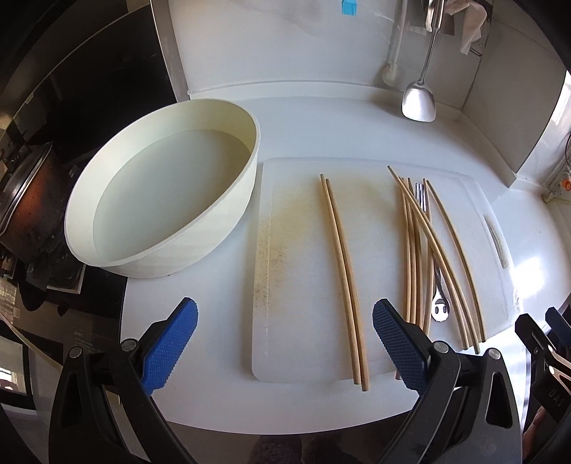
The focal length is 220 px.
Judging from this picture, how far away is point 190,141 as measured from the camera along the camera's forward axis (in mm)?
305

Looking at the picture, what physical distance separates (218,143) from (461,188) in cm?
40.3

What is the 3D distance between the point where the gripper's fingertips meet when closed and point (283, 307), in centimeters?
7.2

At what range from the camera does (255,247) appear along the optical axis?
0.770ft

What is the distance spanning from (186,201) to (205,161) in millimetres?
72

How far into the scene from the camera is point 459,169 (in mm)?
312

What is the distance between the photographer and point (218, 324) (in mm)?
196

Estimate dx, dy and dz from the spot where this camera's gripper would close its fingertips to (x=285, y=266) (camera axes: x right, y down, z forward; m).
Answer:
(0.000, -0.007, 0.085)

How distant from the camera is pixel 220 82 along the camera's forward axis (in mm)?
384

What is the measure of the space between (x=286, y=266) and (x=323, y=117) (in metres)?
0.310

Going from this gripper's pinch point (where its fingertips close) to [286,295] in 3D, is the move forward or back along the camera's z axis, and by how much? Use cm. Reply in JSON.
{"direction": "forward", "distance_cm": 7.1}

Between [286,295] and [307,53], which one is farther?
[307,53]

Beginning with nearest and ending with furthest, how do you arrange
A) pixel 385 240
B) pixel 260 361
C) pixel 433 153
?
pixel 260 361
pixel 385 240
pixel 433 153

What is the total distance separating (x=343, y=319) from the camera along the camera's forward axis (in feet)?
0.616

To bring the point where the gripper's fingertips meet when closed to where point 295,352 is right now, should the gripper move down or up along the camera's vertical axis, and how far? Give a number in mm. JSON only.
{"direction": "down", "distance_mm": 67}

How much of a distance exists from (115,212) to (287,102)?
391 mm

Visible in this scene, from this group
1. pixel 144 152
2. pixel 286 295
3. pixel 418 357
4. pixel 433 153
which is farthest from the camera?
pixel 433 153

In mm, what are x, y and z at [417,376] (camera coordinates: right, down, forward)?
(49, 52, 59)

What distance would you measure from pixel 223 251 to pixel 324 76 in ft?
1.426

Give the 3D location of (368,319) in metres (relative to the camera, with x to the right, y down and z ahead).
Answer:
(0.078, 0.076, 0.187)

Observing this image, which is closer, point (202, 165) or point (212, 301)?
point (212, 301)

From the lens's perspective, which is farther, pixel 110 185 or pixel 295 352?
pixel 110 185

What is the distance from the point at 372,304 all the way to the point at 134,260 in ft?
0.713

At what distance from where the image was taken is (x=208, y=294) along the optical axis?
0.211 m

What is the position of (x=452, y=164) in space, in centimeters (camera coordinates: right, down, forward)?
(32.6, -14.4, 31.7)

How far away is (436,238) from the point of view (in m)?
0.202

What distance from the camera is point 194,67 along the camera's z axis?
13.33 inches
